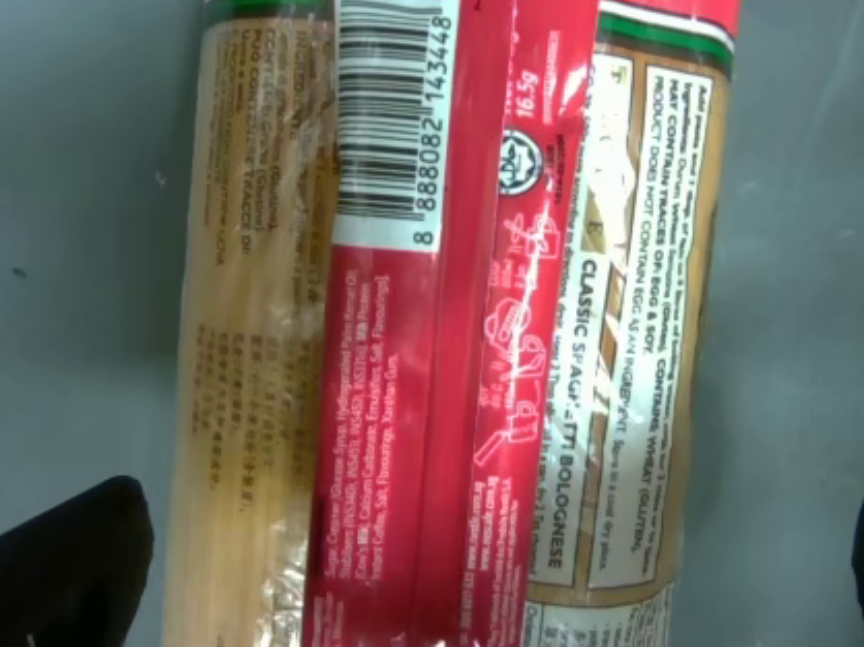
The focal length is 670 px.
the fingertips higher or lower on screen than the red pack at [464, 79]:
Lower.
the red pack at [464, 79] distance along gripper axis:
0.6 centimeters.
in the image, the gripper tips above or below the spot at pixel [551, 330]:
Below.
